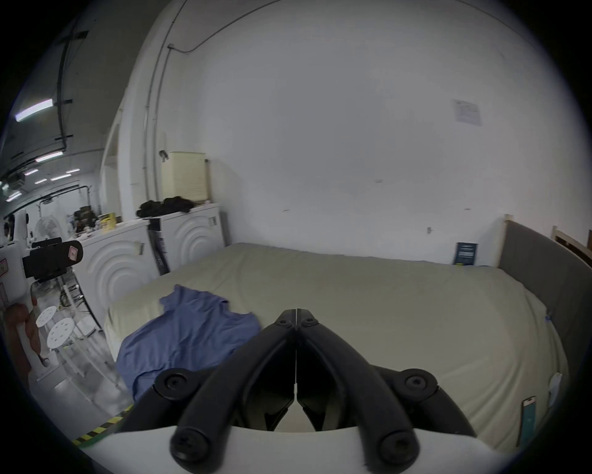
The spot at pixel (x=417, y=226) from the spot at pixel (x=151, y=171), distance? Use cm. 247.6 cm.
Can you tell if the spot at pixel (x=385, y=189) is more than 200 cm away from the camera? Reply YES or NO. NO.
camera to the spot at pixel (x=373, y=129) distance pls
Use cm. 86.5 cm.
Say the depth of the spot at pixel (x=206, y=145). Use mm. 1451 mm.
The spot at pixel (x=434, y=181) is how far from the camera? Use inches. 31.3 in.
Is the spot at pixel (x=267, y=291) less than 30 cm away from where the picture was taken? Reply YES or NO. NO.
